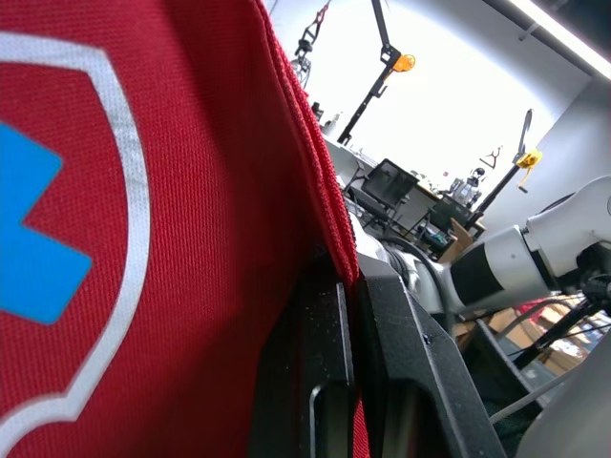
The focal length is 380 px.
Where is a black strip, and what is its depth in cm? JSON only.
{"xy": [474, 279], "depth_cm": 32.8}
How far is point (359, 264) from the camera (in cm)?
8.0
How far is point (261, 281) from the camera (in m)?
0.09
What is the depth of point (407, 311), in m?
0.07
